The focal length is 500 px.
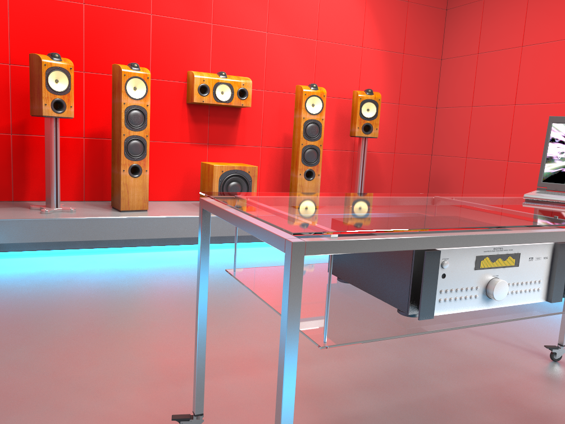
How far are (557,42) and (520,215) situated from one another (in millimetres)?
3577

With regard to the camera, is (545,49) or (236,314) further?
(545,49)

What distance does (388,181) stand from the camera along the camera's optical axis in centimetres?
520

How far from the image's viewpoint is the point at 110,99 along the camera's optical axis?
3933 mm

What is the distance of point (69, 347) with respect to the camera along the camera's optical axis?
1.91m

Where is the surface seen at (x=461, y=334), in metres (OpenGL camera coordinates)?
(0.82, -0.56, -2.27)

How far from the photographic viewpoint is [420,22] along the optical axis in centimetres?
506

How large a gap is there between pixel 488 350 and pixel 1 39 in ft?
12.2

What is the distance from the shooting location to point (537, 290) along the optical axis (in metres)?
1.16

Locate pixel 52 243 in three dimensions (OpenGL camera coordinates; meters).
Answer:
(-1.56, -0.21, -3.37)

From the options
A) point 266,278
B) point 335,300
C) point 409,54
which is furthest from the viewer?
point 409,54

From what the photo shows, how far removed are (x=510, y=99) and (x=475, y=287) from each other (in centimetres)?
395

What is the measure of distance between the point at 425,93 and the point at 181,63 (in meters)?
2.59

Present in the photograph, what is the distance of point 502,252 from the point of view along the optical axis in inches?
42.8

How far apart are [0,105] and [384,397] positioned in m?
3.39

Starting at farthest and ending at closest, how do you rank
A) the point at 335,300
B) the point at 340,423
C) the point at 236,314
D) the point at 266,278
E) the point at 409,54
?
the point at 409,54
the point at 236,314
the point at 340,423
the point at 266,278
the point at 335,300

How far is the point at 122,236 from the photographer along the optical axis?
11.0ft

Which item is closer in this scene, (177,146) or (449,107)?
(177,146)

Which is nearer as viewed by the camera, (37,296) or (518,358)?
(518,358)

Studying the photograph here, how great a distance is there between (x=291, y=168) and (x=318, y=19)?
1.42m

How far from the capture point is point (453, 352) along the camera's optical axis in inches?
81.4

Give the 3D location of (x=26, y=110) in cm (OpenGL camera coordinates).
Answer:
(-190, 75, -370)

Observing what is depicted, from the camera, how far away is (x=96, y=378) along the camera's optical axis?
169 centimetres
